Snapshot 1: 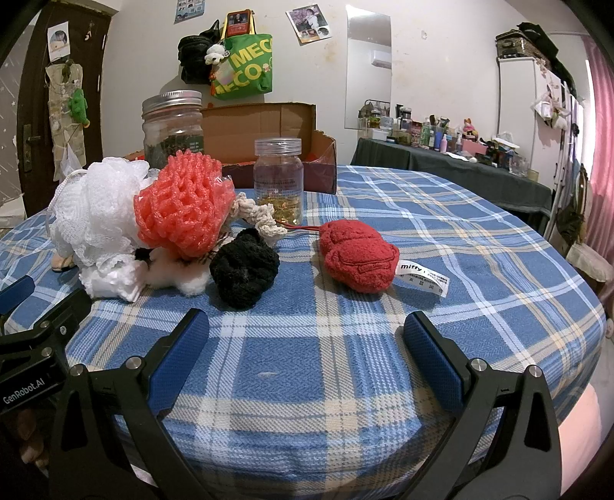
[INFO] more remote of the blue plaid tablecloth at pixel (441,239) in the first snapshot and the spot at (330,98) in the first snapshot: spot at (330,98) in the first snapshot
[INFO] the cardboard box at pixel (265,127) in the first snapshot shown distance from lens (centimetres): 47.9
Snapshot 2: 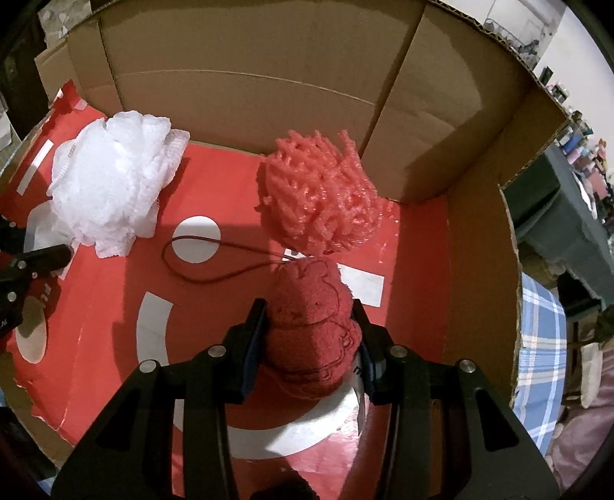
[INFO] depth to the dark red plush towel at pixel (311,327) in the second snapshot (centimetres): 8.6
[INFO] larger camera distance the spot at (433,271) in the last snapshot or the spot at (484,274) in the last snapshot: spot at (433,271) in the last snapshot
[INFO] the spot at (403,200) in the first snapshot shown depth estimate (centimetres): 29.8
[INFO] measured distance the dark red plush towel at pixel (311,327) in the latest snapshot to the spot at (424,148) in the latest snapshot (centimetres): 11.6
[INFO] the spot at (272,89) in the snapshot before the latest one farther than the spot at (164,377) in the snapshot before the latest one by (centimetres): 110.0
